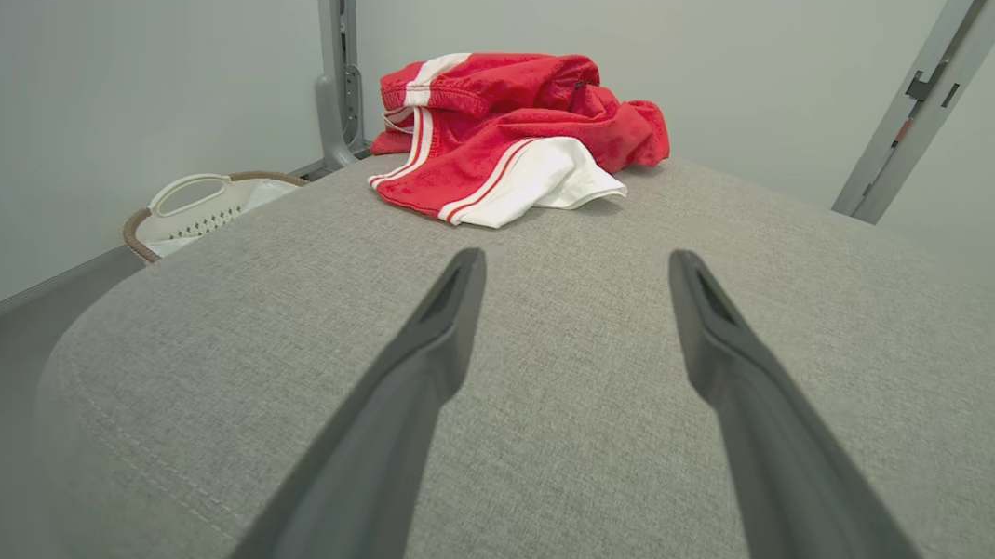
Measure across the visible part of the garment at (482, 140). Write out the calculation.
True span: about 27.8 cm
Opposite edges: (378, 138), (669, 144)
Span in the image = sqrt((669 - 378)^2 + (144 - 138)^2) = 291 px
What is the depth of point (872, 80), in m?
0.654
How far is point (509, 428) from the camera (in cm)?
20.9
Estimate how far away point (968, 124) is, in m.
0.638
